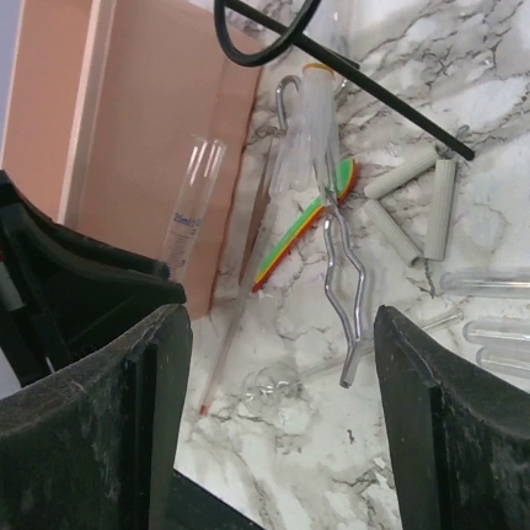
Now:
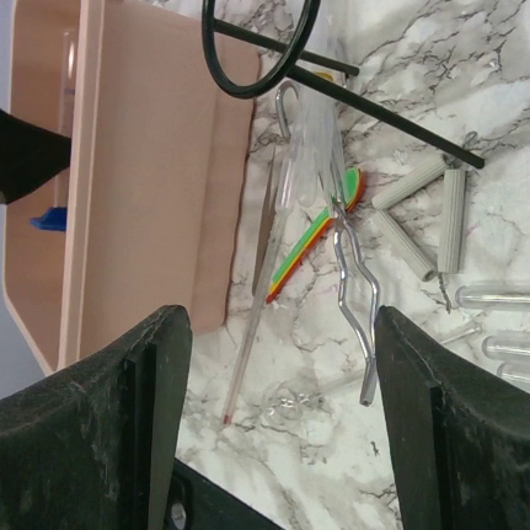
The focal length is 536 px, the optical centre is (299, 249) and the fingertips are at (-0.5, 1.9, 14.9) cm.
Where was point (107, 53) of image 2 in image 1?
[117, 32]
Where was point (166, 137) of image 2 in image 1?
[166, 121]
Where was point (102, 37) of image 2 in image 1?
[114, 14]
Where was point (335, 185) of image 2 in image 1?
[328, 175]
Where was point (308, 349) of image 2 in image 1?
[290, 338]
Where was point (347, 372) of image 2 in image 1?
[328, 360]
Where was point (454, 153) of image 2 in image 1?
[447, 142]
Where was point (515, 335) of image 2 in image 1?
[496, 320]
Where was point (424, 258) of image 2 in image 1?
[412, 246]
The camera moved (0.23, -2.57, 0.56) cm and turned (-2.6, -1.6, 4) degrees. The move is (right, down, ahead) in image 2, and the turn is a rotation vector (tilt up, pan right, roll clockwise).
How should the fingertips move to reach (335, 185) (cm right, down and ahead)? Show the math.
In image 1: (328, 175)
Lens distortion: small
Without the rotation = (328, 175) rotated by (2.6, 1.6, -4) degrees = (337, 148)
Disparity in y = 148 - 185 = -37 px
Pixels from centre = 148 - 249 = -101 px
Depth = (focal length * move down - pixels from centre * move ahead) / disparity = (536 * (-2.57) - (-101) * 0.56) / (-37) = (-1377.52 - (-56.56)) / (-37) = -1320.96 / (-37) = 35.7 cm
Right of the camera = (x - centre x) * depth / focal length = (335 - 299) * 35.7 / 536 = 2.4 cm
Down from the camera = (y - centre y) * depth / focal length = (185 - 249) * 35.7 / 536 = -4.3 cm
Offset = (right, down, depth) - fingertips = (2.4, -4.3, 35.7) - (-0.5, 1.9, 14.9) = (2.9, -6.2, 20.8) cm
Would closing now pinch that exact spot? no
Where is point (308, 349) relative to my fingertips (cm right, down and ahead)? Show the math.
In image 1: (290, 338)
Lens distortion: small
Without the rotation = (290, 338) rotated by (2.6, 1.6, -4) degrees = (310, 313)
Disparity in y = 313 - 349 = -36 px
Pixels from centre = 313 - 249 = 64 px
Depth = (focal length * move down - pixels from centre * move ahead) / disparity = (536 * (-2.57) - 64 * 0.56) / (-36) = (-1377.52 - 35.84) / (-36) = -1413.36 / (-36) = 39.3 cm
Right of the camera = (x - centre x) * depth / focal length = (308 - 299) * 39.3 / 536 = 0.7 cm
Down from the camera = (y - centre y) * depth / focal length = (349 - 249) * 39.3 / 536 = 7.3 cm
Offset = (right, down, depth) - fingertips = (0.7, 7.3, 39.3) - (-0.5, 1.9, 14.9) = (1.2, 5.4, 24.4) cm
Would closing now pinch that exact spot? no
